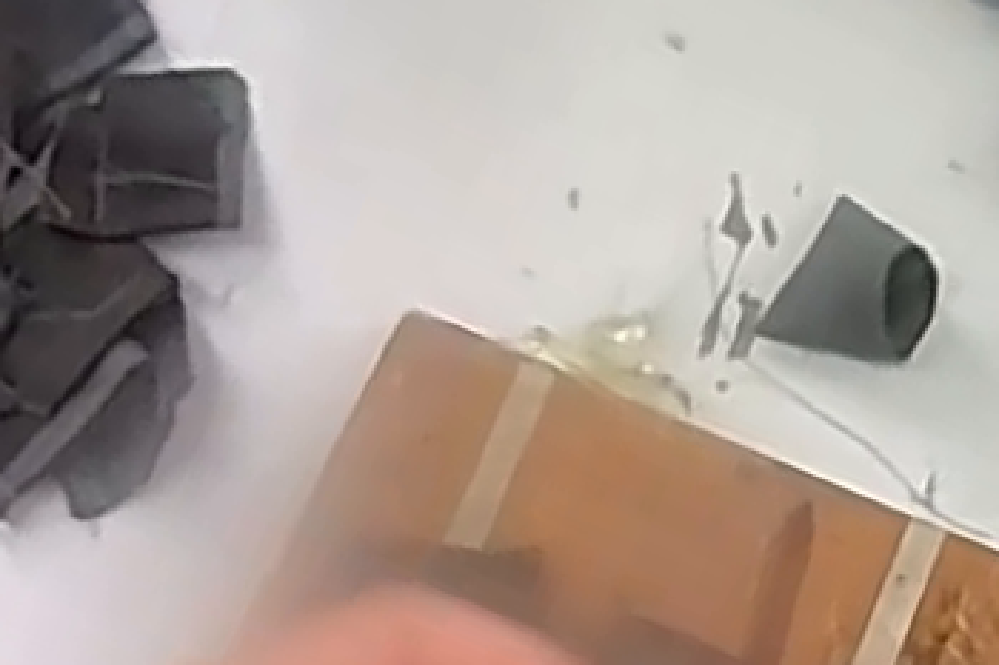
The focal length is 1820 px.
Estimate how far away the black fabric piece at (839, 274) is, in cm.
45.6
